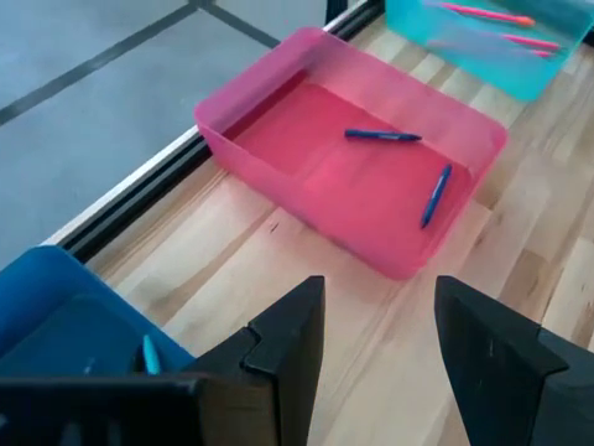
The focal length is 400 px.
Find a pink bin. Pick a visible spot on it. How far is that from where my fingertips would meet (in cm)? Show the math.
Where the fingertips would meet: at (387, 297), depth ~ 11.0 cm
Pink bin: at (261, 105), depth ~ 45.4 cm
Forward = object depth - fingertip depth = 45.4 - 11.0 = 34.4 cm
Right of the fingertips ~ -11.1 cm
Down from the fingertips ~ -15.6 cm
Distance = sqrt(forward**2 + right**2 + down**2) = sqrt(34.4**2 + (-11.1)**2 + (-15.6)**2) = 39.4 cm
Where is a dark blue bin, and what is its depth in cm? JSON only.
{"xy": [57, 319], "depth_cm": 32.5}
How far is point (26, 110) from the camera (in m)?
1.584
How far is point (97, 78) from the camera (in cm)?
171.1
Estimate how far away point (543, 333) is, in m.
0.073
